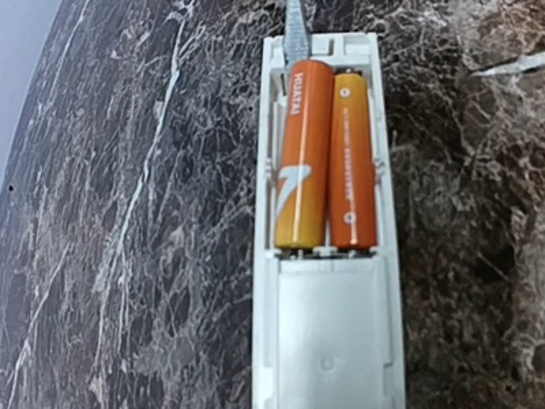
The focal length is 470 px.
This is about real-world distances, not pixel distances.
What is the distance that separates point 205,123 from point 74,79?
0.755ft

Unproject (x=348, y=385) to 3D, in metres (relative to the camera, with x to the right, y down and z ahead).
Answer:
(0.013, 0.033, 0.080)

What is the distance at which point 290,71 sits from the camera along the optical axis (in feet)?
0.33

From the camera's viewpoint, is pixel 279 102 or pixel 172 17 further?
pixel 172 17

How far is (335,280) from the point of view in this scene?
87mm

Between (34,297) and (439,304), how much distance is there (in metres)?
0.29

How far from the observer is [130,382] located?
0.595 ft

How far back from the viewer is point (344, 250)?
3.55 inches

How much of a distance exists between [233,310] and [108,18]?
0.29 m

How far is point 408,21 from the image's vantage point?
12.6 cm

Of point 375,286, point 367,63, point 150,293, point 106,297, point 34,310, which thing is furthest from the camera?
point 34,310

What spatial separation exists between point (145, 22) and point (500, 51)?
236mm

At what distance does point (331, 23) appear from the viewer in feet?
0.49

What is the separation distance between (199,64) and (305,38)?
0.362 ft

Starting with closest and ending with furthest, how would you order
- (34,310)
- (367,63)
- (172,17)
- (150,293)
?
(367,63)
(150,293)
(172,17)
(34,310)

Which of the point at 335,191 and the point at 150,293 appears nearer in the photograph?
the point at 335,191

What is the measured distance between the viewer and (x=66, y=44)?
43.2 centimetres

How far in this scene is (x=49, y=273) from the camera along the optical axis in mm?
281

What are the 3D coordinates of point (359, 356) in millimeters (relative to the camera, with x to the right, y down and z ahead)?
(15, 28, 81)

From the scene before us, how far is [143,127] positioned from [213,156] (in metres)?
0.07

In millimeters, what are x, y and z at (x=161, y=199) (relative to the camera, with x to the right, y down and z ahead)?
(-47, -2, 196)

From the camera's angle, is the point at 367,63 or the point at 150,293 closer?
the point at 367,63

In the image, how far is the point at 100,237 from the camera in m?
0.23
